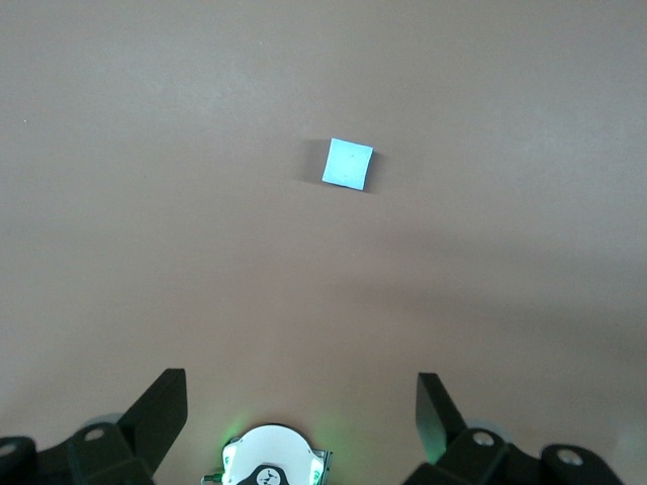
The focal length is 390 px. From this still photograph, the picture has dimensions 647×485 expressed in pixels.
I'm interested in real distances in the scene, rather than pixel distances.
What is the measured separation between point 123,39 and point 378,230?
482 mm

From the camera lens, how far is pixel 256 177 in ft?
2.036

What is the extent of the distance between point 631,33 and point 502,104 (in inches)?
7.89

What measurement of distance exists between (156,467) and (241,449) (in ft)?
2.113

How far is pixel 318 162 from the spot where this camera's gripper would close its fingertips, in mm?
491

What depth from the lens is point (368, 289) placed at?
659 mm

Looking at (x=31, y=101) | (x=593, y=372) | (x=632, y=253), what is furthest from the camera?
(x=593, y=372)

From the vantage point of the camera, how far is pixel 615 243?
0.637m

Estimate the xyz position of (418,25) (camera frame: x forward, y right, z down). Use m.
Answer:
(0.570, 0.134, -0.324)

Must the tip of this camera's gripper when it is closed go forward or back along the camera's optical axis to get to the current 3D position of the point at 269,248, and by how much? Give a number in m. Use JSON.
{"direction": "forward", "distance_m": 0.481}

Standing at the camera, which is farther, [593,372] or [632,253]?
[593,372]

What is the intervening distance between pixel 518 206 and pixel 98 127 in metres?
0.674

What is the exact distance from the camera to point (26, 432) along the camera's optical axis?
729 mm

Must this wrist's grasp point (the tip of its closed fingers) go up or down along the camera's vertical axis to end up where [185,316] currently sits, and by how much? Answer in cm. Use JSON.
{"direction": "down", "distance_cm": 5.8}

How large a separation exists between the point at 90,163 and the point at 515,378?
31.62 inches

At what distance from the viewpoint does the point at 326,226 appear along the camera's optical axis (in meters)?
0.637

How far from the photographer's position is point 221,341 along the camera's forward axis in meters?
0.683

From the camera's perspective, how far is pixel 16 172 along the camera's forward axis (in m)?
0.622

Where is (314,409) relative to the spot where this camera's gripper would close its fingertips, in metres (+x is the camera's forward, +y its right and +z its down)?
(0.546, -0.011, 0.234)

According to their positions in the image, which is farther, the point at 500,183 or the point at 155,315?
the point at 155,315

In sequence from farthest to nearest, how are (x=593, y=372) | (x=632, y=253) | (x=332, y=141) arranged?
1. (x=593, y=372)
2. (x=632, y=253)
3. (x=332, y=141)

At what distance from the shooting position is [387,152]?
2.002 feet

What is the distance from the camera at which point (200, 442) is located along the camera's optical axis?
729 millimetres

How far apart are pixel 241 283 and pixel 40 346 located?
383 mm

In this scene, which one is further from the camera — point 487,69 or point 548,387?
point 548,387

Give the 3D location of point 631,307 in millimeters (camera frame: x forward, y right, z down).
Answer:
(661, 519, 104)

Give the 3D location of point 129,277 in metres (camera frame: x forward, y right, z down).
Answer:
(0.660, -0.333, 0.052)
